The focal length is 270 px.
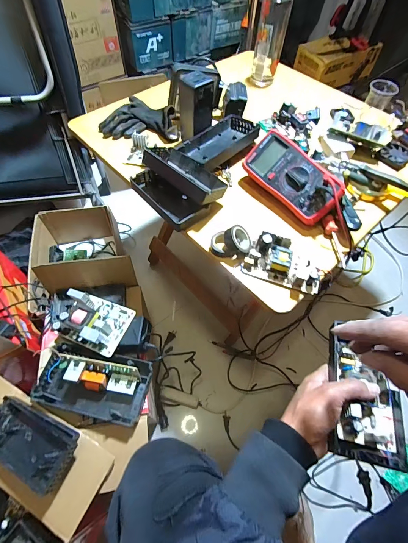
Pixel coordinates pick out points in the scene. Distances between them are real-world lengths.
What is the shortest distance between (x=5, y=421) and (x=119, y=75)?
53.49 inches

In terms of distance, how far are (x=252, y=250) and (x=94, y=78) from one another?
120.6cm

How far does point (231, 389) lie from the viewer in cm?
86.8

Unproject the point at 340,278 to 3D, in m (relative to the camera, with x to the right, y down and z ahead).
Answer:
(0.536, 0.029, 1.068)

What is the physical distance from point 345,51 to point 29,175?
153.4 centimetres

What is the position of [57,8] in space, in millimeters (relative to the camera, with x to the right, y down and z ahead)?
(-341, -614, 634)

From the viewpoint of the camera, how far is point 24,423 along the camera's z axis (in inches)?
20.87

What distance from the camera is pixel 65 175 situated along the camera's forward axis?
3.004 feet

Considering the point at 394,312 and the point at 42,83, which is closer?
the point at 42,83

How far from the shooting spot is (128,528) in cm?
32.5

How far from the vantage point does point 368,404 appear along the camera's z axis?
0.33 m

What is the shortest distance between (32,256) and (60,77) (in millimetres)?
522

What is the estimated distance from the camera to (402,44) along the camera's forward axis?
5.679ft

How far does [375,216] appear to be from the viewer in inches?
20.45

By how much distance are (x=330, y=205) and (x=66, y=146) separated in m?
0.81

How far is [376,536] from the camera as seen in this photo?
511 millimetres

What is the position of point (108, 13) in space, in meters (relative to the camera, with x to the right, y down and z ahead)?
(-0.363, -0.981, 1.033)

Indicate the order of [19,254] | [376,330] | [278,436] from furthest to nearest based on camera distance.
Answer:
[19,254] > [278,436] > [376,330]

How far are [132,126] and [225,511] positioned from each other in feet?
2.29

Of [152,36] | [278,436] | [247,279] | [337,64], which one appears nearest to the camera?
[278,436]

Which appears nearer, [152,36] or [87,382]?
[87,382]

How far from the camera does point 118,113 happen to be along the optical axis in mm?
622

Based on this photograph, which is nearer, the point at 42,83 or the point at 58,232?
the point at 42,83
